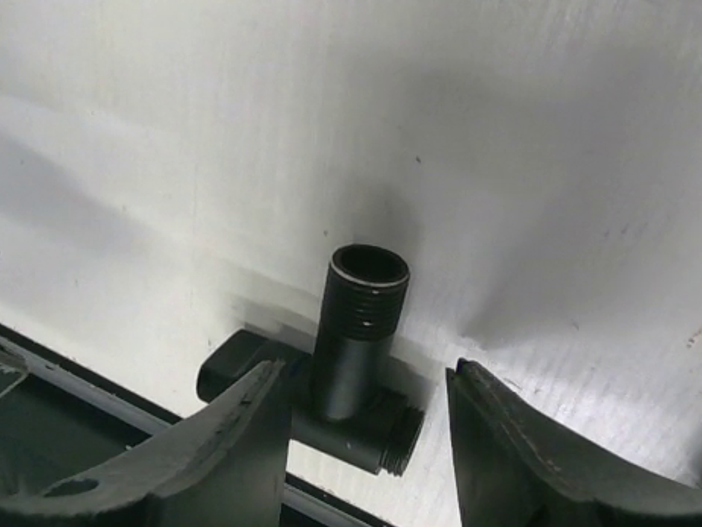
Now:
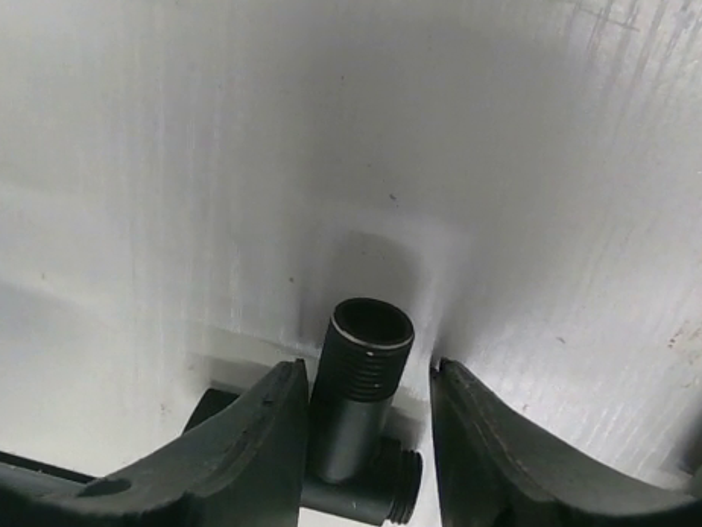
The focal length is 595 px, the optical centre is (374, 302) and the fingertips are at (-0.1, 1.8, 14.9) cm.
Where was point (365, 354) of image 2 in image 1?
[363, 292]
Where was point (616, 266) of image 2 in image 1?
[633, 252]
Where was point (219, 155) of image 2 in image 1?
[271, 110]
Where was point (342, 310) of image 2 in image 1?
[342, 254]
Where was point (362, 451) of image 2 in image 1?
[360, 392]
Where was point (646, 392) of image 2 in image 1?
[663, 393]
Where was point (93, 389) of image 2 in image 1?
[154, 316]
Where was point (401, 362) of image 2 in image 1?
[399, 301]
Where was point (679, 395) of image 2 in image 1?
[698, 402]
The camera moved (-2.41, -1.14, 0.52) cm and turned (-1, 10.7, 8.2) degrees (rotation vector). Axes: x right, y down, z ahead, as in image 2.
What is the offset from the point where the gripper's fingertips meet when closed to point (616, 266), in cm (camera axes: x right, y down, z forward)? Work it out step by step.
Same point in image 1: (633, 252)
Lens distortion: small
Corrected for the turn = (633, 252) rotated by (1, -10.7, -8.2) degrees = (500, 218)
Shift in x = 500 − 616 = -116 px
Pixels from centre = 500 − 374 = 126 px
Depth = (focal length × move right − pixels from centre × move ahead) / shift = (595 × (-2.41) − 126 × 0.52) / (-116) = (-1433.95 − 65.52) / (-116) = -1499.47 / (-116) = 12.9 cm
Right of the camera = (x − centre x) × depth / focal length = (616 − 374) × 12.9 / 595 = 5.2 cm
Down from the camera = (y − centre y) × depth / focal length = (266 − 302) × 12.9 / 595 = -0.8 cm
From the fingertips = (right, down, depth) − fingertips = (5.2, -0.8, 12.9) − (-0.1, 1.8, 14.9) = (5.3, -2.6, -2.0) cm
Between the fingers? no
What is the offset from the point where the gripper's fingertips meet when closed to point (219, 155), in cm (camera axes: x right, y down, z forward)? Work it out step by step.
Same point in image 1: (271, 110)
Lens distortion: small
Corrected for the turn = (271, 110) rotated by (1, -10.7, -8.2) degrees = (121, 113)
Shift in x = 121 − 219 = -98 px
Pixels from centre = 121 − 374 = -253 px
Depth = (focal length × move right − pixels from centre × move ahead) / shift = (595 × (-2.41) − (-253) × 0.52) / (-98) = (-1433.95 − (-131.56)) / (-98) = -1302.39 / (-98) = 13.3 cm
Right of the camera = (x − centre x) × depth / focal length = (219 − 374) × 13.3 / 595 = -3.5 cm
Down from the camera = (y − centre y) × depth / focal length = (155 − 302) × 13.3 / 595 = -3.3 cm
From the fingertips = (right, down, depth) − fingertips = (-3.5, -3.3, 13.3) − (-0.1, 1.8, 14.9) = (-3.4, -5.1, -1.6) cm
Between the fingers? no
